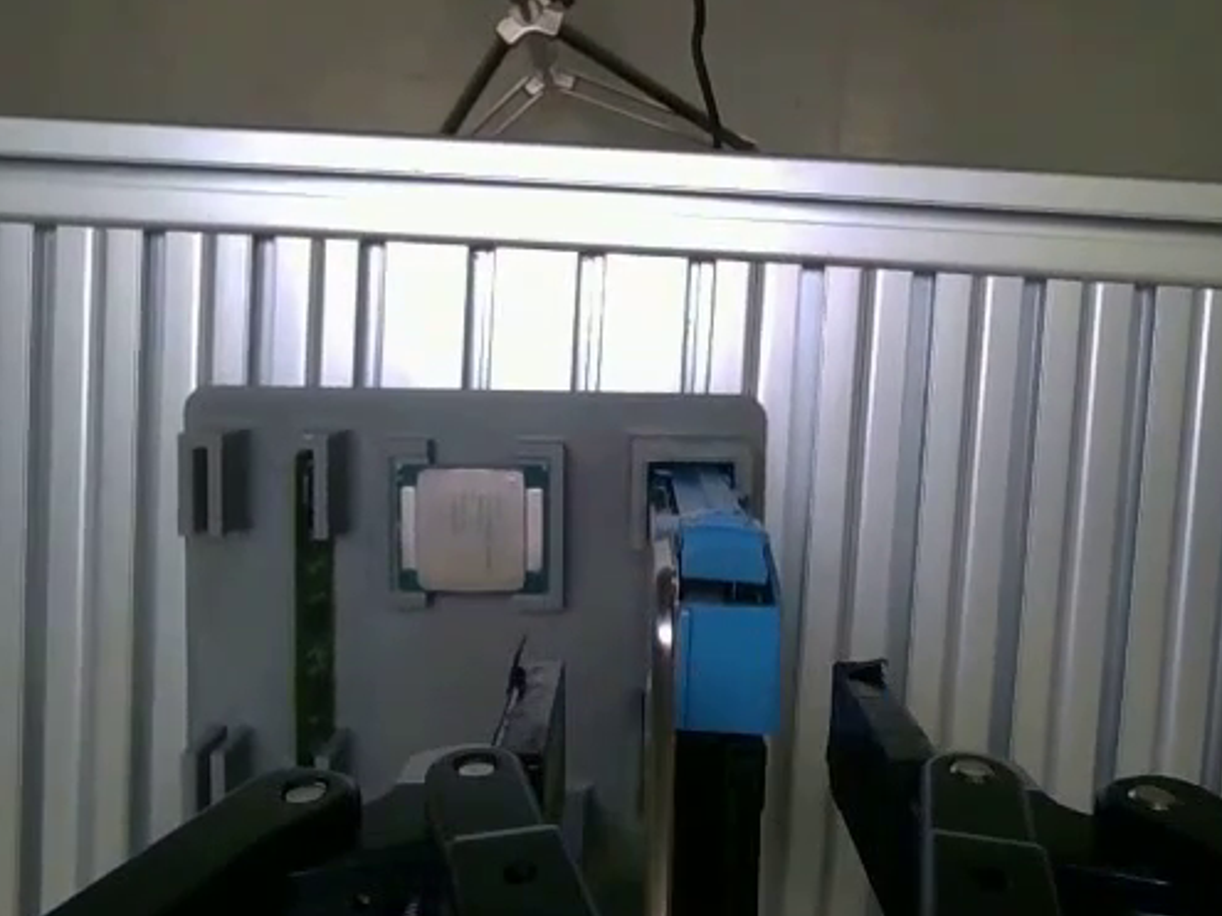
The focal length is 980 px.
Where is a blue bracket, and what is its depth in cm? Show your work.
Location: (729, 613)
Edge pixels: (679, 603), (778, 595)
Size in the image = sqrt((778 - 679)**2 + (603 - 595)**2) = 99 px
Real size ~ 2.0 cm
Distance = focal length * real size / size in the image = 980 * 2.0 / 99 = 19.8 cm
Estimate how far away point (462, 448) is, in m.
0.339
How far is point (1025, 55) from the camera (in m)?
1.133
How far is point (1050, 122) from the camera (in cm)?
113.2
